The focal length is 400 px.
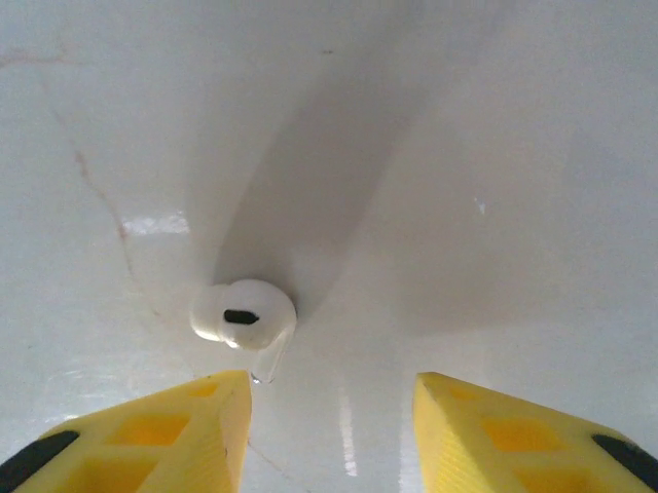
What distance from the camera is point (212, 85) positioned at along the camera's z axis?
6.9 centimetres

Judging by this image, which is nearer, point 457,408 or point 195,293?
point 457,408

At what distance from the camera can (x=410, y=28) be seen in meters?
0.064

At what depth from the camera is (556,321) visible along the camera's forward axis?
10.0 cm

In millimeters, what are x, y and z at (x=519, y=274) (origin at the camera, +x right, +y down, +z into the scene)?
(44, 7, 92)

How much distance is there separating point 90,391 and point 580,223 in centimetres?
13.4

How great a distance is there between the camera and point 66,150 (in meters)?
0.075

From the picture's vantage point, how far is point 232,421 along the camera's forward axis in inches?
3.10

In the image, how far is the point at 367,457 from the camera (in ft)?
0.442

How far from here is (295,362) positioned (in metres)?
0.108

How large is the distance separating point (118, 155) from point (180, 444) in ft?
0.171

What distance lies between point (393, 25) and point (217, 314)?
6.7 cm

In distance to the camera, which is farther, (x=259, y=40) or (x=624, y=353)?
(x=624, y=353)

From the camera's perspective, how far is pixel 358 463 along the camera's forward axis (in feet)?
0.450

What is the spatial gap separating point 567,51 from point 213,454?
8.9cm

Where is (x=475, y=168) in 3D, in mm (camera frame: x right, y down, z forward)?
(29, -15, 77)

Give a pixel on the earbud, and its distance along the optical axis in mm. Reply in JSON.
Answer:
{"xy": [245, 317], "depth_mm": 87}
